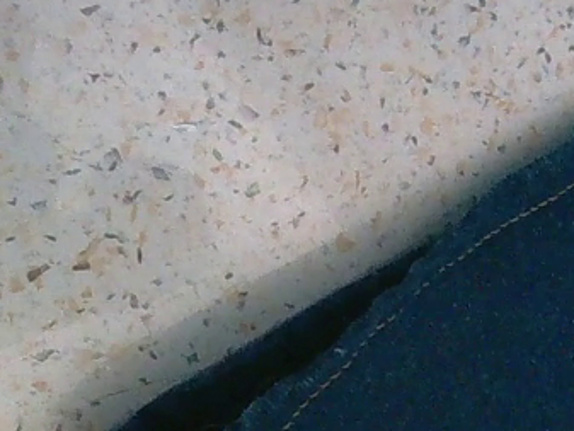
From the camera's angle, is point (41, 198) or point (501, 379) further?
point (501, 379)

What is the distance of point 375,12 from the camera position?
0.149 metres

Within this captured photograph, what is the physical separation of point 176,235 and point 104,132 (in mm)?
26

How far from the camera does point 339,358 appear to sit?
6.35 inches

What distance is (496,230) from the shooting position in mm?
176

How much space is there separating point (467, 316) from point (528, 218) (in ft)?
0.100

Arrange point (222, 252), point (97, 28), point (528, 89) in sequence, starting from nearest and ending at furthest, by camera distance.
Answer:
point (97, 28)
point (222, 252)
point (528, 89)

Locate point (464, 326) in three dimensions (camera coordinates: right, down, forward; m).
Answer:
(0.046, 0.029, 0.178)

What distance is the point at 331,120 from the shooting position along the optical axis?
0.492 ft

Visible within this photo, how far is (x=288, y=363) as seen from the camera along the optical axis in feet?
0.519

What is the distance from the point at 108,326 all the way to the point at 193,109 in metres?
0.048

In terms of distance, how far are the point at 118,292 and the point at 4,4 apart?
5.9cm

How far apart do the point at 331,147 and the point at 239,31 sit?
0.034m

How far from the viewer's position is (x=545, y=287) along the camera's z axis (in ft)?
0.619

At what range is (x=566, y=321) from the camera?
19.5 cm

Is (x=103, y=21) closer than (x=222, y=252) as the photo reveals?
Yes

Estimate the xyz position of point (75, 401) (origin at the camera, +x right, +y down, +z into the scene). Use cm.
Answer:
(-4.4, 3.9, 13.5)

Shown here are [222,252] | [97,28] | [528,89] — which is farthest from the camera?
[528,89]

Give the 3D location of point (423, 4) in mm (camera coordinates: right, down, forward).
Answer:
(31, -49, 155)

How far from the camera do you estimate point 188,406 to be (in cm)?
14.8

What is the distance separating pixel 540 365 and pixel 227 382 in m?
0.097

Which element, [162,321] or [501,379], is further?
[501,379]

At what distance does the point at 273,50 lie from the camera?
0.459 feet
